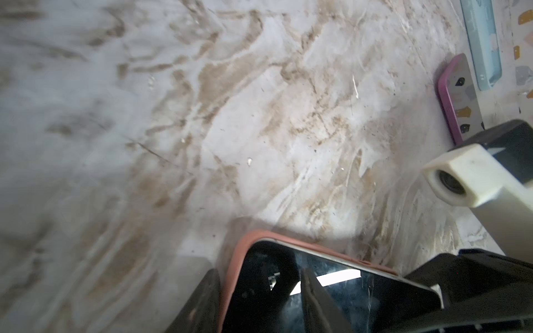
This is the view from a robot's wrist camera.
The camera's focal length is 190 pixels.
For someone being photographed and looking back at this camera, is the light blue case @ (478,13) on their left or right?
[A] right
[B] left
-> B
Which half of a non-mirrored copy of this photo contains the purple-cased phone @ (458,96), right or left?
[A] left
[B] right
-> B
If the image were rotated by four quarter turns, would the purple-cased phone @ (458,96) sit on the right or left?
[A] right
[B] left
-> A
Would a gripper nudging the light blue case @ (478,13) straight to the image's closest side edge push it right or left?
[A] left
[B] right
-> B
